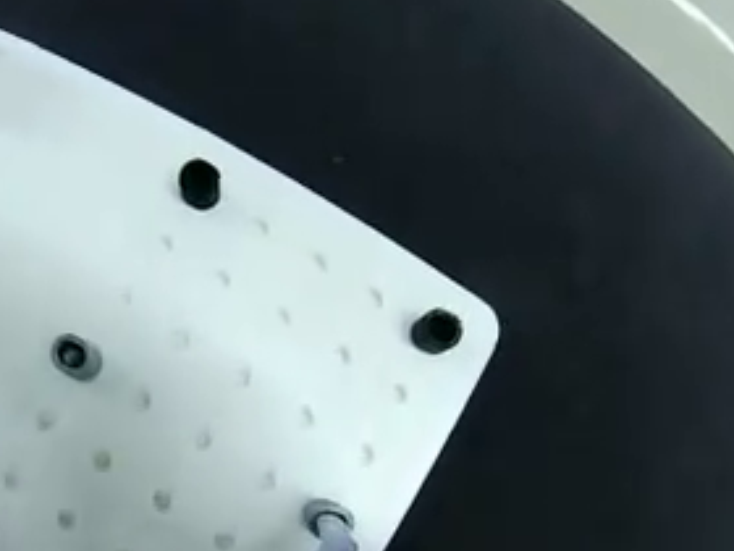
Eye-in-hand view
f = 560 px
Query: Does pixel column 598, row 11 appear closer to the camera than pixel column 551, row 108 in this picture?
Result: No
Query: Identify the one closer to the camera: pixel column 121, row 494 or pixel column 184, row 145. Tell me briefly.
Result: That's pixel column 121, row 494.
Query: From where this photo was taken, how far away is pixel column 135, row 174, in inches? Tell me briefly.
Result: Its depth is about 6.2 in.
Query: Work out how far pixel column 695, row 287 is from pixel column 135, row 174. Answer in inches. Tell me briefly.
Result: ~8.5 in
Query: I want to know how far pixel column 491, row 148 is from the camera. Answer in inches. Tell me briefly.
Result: 7.8 in or so.
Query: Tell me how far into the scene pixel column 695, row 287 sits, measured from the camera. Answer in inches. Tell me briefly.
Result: I'd estimate 8.1 in.
